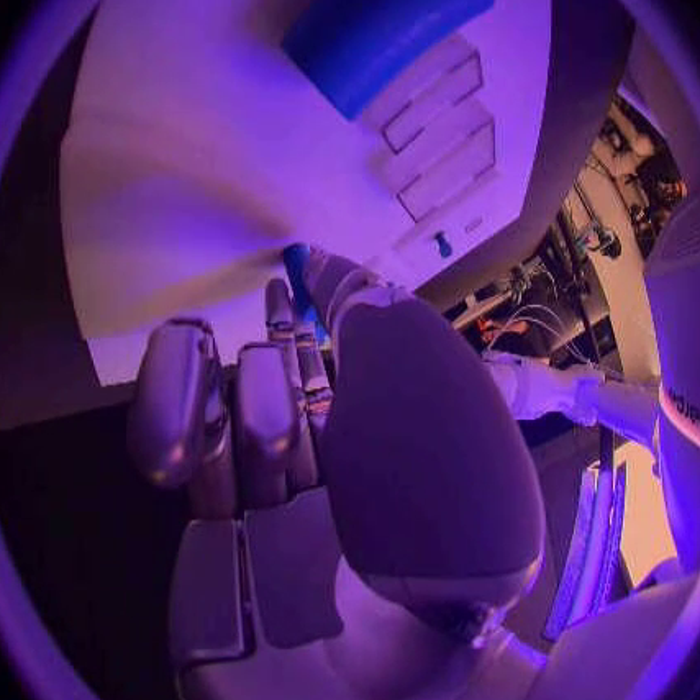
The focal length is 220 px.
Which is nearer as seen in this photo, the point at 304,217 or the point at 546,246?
the point at 304,217

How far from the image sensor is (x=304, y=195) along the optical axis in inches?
4.43

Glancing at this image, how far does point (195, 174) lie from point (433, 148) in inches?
4.63

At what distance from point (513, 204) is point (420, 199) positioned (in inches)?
7.71

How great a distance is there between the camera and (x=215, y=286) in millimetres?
138

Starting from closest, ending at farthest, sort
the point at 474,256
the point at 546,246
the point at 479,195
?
the point at 479,195 < the point at 474,256 < the point at 546,246

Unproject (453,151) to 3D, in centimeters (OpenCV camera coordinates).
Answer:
(5.9, -9.3, 10.0)

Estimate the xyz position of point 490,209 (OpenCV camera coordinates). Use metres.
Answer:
(0.157, -0.128, 0.199)

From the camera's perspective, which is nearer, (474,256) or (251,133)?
(251,133)

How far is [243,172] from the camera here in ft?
0.28

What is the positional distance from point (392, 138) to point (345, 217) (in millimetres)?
61

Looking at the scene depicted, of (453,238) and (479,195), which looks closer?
(479,195)

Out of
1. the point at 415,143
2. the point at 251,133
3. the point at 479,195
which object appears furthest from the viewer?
the point at 479,195

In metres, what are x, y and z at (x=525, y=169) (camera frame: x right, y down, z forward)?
(0.176, -0.148, 0.152)

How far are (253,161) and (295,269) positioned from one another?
58 millimetres

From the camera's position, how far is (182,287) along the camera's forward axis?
0.394 ft

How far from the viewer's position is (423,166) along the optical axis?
10.5cm

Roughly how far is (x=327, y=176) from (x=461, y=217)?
15.1 centimetres

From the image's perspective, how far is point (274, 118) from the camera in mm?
69

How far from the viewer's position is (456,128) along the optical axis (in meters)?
0.09

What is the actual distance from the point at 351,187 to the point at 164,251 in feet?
0.37

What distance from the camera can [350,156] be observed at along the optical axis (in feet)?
0.33

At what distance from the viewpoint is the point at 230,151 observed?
2.83 inches
